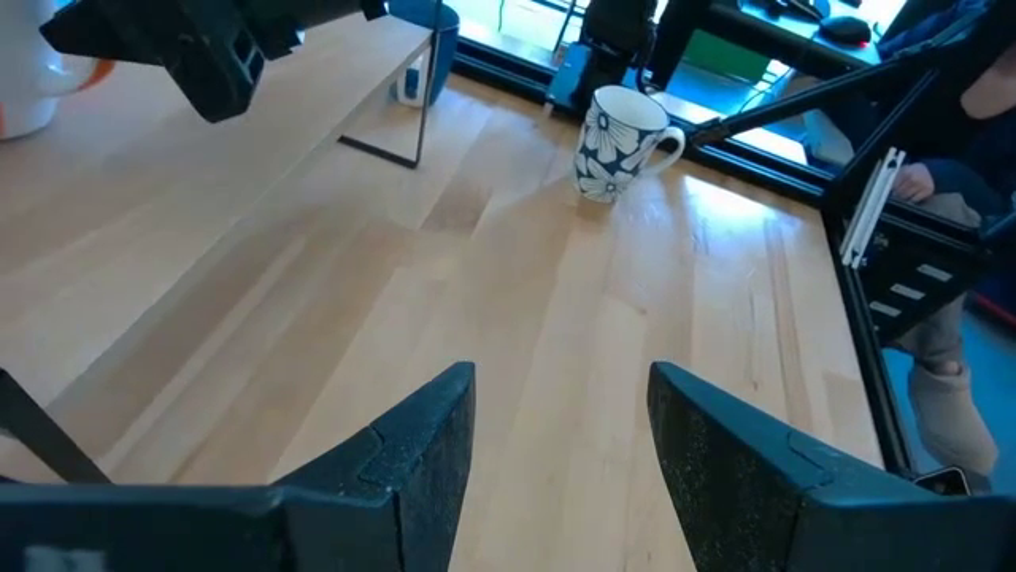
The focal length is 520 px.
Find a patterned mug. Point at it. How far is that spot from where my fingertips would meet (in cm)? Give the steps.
Where the fingertips would meet: pixel (560, 381), depth ≈ 11.0 cm
Patterned mug: pixel (626, 127), depth ≈ 53.1 cm
Forward = object depth − fingertip depth = 53.1 − 11.0 = 42.1 cm
Right of the fingertips ≈ 10.8 cm
Down from the fingertips ≈ -18.8 cm
Straight-line distance = √(forward² + right² + down²) = √(42.1² + 10.8² + (-18.8)²) = 47.4 cm
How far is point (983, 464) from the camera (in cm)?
108.1
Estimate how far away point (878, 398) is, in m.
0.51
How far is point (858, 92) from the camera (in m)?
0.61
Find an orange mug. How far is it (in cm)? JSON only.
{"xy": [37, 80], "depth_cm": 25.3}
